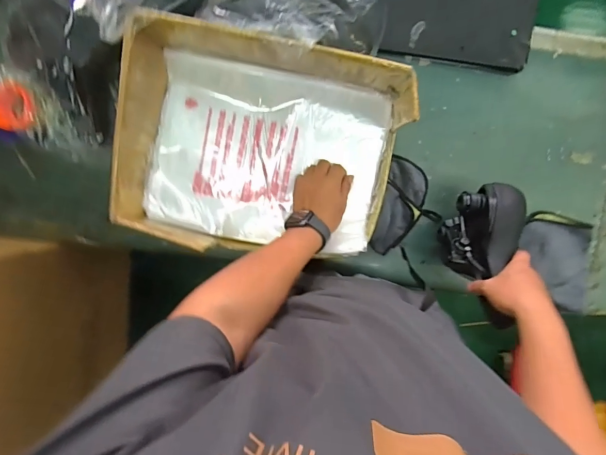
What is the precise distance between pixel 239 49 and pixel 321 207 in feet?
0.886

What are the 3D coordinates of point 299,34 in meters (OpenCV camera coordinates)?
(-0.004, -0.248, 0.471)

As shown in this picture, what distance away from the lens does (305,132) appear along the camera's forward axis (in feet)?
2.146

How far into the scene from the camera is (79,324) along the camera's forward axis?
2.846 ft

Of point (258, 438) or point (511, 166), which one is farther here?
point (511, 166)

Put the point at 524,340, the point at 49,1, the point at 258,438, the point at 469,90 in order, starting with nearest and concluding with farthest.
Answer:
the point at 258,438 → the point at 524,340 → the point at 49,1 → the point at 469,90

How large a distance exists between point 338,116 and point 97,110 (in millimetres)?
429

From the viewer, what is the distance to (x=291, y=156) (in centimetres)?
66.6

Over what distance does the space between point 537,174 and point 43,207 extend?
99.6 centimetres

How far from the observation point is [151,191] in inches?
24.30

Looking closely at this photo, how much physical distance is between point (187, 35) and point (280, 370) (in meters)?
0.481

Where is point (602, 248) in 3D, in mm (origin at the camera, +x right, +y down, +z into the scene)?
(606, 42, 739)

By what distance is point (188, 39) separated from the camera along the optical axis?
0.536 meters

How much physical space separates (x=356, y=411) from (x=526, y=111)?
715mm

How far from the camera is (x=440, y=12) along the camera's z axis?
2.166 feet

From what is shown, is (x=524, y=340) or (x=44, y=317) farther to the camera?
(x=44, y=317)

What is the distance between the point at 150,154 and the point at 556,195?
0.777 meters

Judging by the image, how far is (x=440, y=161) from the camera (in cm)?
73.0

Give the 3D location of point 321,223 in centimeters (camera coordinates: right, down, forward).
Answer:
(2.9, -0.6, 57.8)

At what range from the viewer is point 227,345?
0.342 meters

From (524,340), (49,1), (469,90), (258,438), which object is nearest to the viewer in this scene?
(258,438)

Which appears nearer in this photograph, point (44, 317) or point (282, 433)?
point (282, 433)

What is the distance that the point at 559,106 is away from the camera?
0.703 meters
